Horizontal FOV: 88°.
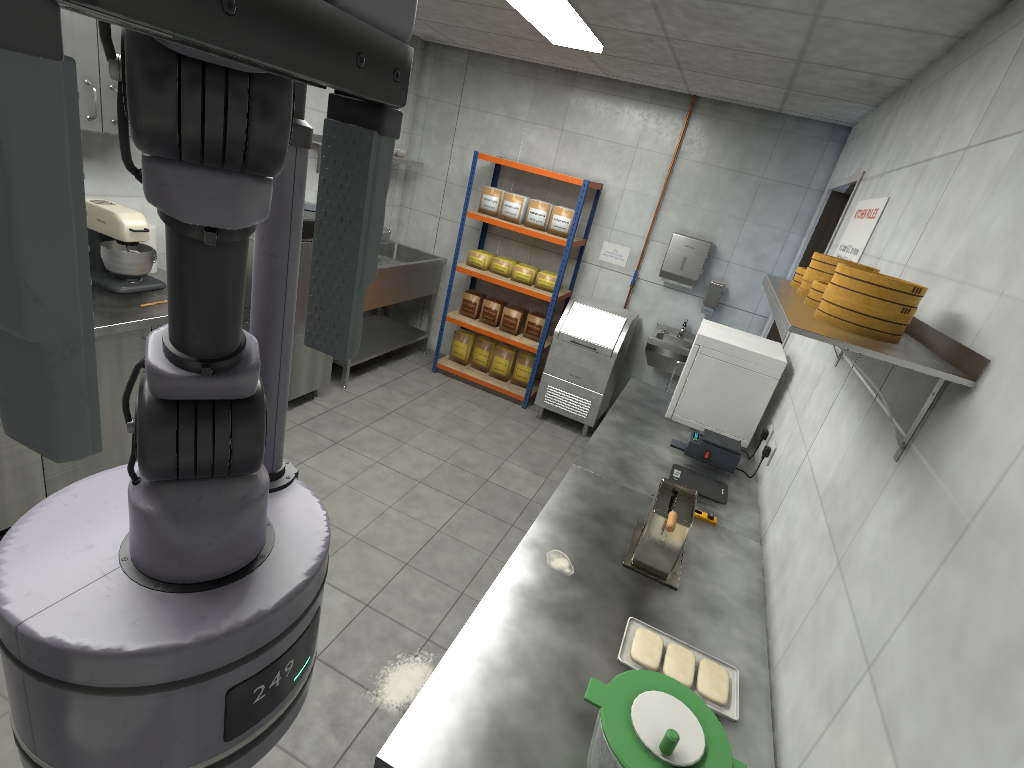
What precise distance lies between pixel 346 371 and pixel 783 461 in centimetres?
295.4

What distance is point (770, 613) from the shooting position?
4.749 ft

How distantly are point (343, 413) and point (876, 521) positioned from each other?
3166mm

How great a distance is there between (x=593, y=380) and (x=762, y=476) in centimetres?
188.1

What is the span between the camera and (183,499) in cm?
55.8

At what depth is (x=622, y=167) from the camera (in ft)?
13.14

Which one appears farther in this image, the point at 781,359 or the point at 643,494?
the point at 781,359

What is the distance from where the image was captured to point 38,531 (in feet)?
1.95

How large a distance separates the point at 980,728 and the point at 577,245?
3.71 metres

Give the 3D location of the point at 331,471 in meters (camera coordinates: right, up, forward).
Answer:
(-1.014, -0.492, 2.999)

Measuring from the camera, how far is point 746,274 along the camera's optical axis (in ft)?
12.76

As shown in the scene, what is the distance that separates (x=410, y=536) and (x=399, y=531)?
0.208 feet

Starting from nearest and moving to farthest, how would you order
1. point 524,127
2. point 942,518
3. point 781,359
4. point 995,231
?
point 942,518 < point 995,231 < point 781,359 < point 524,127

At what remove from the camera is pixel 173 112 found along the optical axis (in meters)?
0.33

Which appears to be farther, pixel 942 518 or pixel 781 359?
pixel 781 359

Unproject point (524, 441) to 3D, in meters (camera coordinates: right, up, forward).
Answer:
(0.090, -0.416, 3.858)

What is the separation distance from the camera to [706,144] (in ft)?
12.32

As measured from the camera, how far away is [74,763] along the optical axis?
1.812 ft

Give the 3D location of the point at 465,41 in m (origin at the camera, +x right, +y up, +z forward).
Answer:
(-0.341, 2.509, 3.910)

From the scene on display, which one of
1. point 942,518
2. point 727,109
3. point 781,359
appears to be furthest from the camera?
point 727,109

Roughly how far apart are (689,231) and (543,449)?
1938 mm

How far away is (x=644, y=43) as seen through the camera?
9.001 feet

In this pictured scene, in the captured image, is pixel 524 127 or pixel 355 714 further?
pixel 524 127
